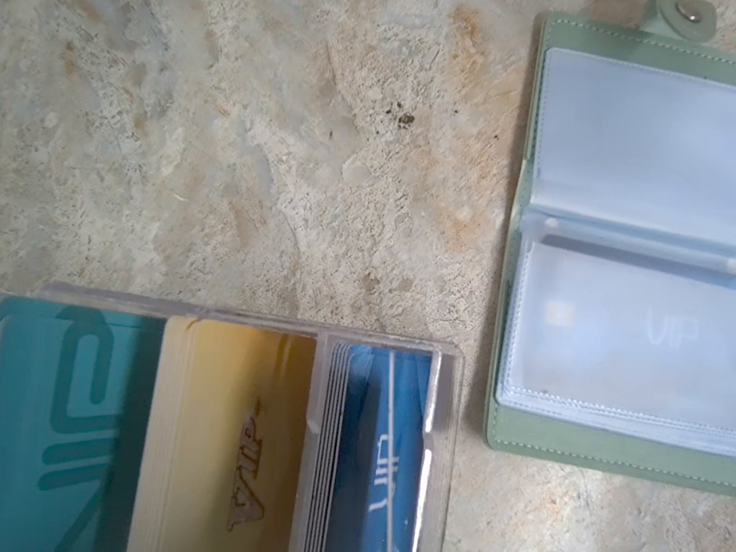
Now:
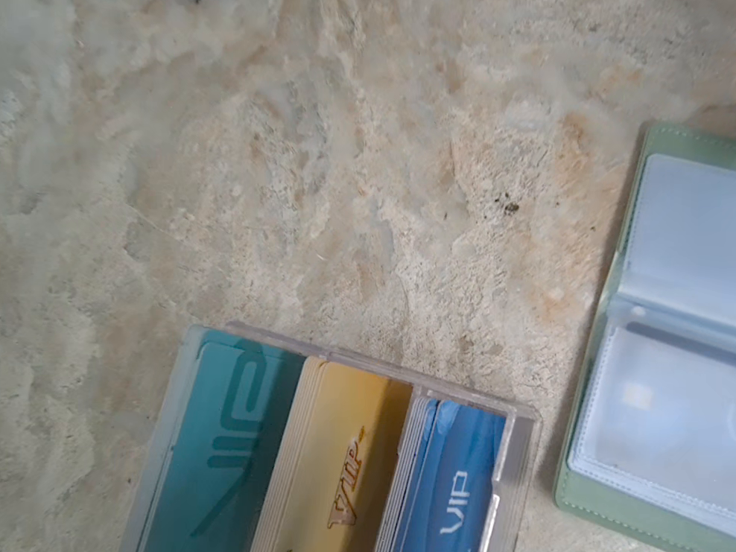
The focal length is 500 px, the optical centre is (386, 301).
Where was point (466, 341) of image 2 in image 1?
[371, 279]
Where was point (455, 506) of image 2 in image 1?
[384, 476]
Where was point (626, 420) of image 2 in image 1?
[550, 341]
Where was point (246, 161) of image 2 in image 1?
[58, 80]
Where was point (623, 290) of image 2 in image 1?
[535, 201]
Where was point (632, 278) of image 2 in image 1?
[543, 186]
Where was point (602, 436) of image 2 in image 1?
[528, 363]
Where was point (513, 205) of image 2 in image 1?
[407, 116]
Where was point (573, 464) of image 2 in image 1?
[502, 398]
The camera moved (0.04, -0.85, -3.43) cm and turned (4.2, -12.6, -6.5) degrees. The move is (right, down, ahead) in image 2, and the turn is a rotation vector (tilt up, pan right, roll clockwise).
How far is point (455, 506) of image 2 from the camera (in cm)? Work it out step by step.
In image 1: (384, 476)
Lens distortion: small, but non-square pixels can throw off triangulation
Estimated depth ≈ 17.2 cm
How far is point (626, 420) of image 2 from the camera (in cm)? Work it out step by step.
In image 1: (550, 341)
Lens distortion: small
With the camera's turn undone = (550, 341) rotated by (-4.2, 12.6, 6.5) degrees = (677, 412)
Disparity in x = 677 - 626 = 51 px
Pixels from centre = 677 - 386 = 291 px
Depth = (focal length × move right - pixels from centre × move ahead) / disparity = (500 × 0.04 - 291 × (-3.43)) / 51 = (20 - (-998.13)) / 51 = 1018.13 / 51 = 20.0 cm
